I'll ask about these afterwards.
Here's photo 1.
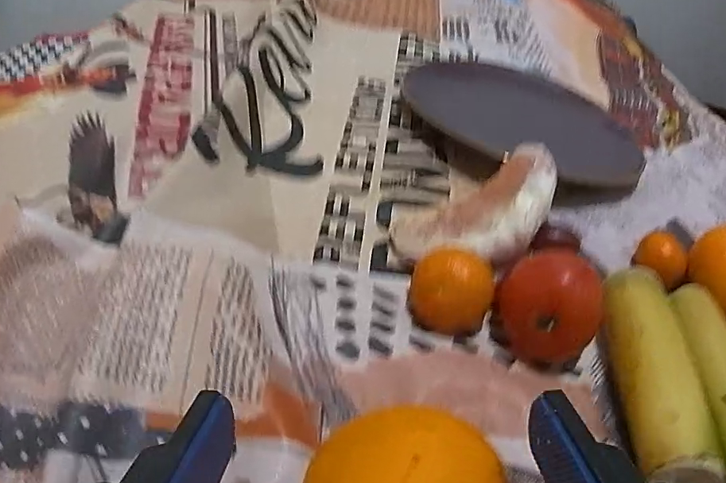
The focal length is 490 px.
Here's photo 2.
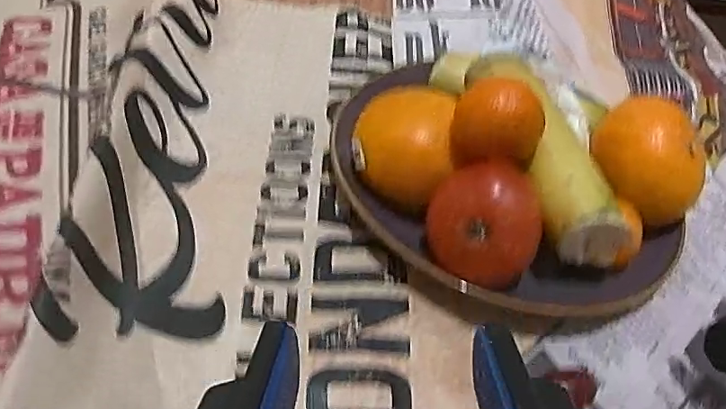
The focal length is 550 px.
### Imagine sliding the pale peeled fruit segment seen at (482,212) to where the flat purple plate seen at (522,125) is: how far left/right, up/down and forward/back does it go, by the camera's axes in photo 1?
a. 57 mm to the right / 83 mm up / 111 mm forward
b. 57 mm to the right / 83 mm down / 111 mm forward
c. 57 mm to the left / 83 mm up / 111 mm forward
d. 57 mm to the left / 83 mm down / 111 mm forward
a

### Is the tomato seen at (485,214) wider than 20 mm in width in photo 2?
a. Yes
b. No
a

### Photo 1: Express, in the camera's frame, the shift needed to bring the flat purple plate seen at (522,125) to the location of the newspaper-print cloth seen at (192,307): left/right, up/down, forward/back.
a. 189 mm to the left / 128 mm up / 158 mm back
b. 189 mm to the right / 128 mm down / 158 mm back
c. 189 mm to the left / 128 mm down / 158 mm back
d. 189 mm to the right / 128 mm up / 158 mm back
c

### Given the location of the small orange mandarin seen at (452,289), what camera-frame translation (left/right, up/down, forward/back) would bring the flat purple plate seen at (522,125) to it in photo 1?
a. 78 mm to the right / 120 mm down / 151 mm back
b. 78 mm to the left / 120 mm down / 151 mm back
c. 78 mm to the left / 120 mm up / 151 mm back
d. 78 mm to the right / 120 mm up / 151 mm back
b

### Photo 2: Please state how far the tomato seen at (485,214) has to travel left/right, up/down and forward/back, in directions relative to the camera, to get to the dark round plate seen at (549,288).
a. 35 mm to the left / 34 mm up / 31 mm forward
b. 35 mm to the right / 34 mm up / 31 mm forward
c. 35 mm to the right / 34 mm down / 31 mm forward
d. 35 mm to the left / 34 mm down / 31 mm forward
c

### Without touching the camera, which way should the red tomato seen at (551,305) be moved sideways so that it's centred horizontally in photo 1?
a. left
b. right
a

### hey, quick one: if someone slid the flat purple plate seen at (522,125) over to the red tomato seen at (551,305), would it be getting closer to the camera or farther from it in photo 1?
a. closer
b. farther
a

